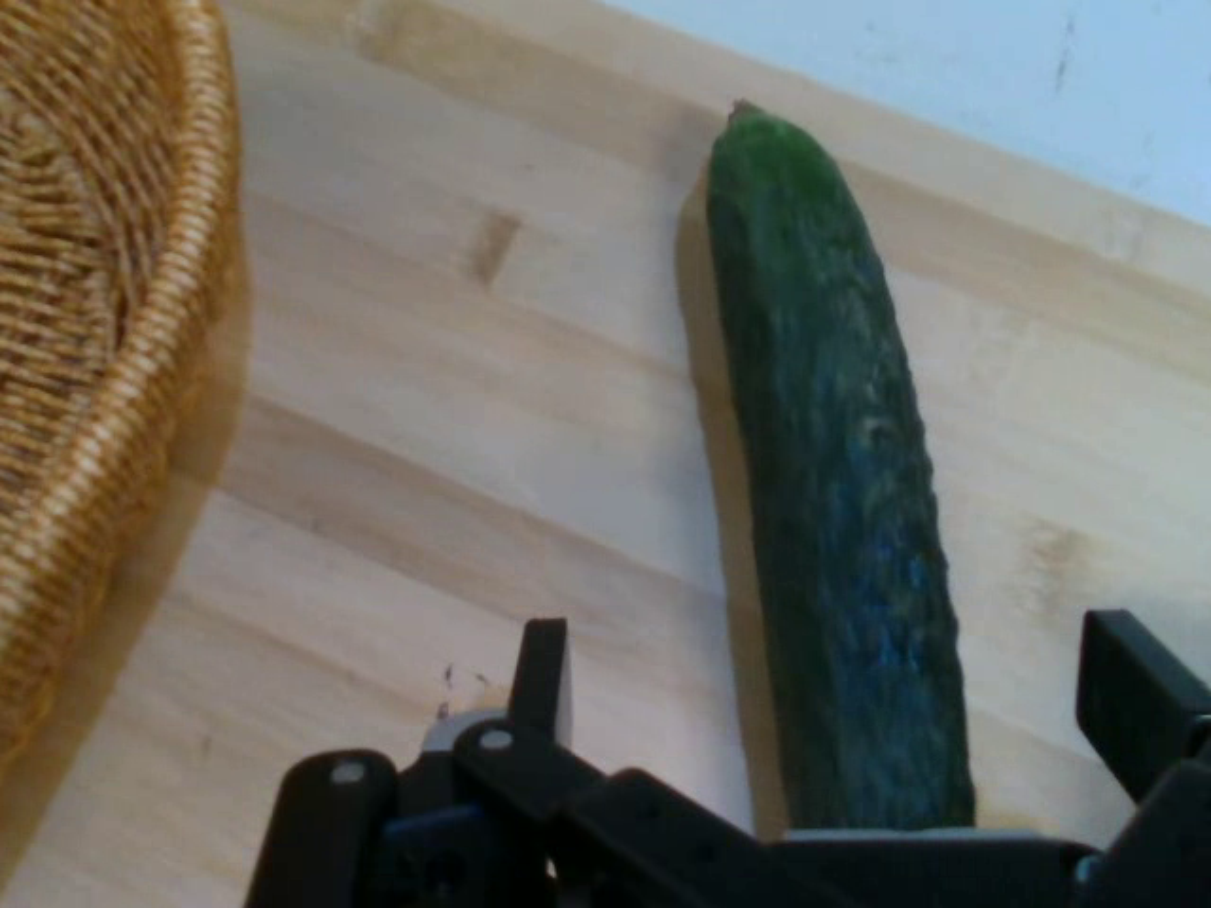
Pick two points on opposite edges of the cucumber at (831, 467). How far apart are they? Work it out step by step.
Real span ≈ 3.7 cm
Endpoints: (747, 479), (925, 455)
Span in the image = √((925 - 747)² + (479 - 455)²) = 180 px
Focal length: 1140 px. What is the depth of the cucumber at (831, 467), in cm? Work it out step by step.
Distance from the camera = focal length × real span / span in the image = 1140 × 3.7 / 180 = 23.4 cm
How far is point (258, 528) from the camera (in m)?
0.26
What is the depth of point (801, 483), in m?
0.23
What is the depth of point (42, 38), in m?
0.29
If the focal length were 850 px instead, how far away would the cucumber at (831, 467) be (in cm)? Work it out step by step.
Distance from the camera = focal length × real span / span in the image = 850 × 3.7 / 180 = 17.5 cm
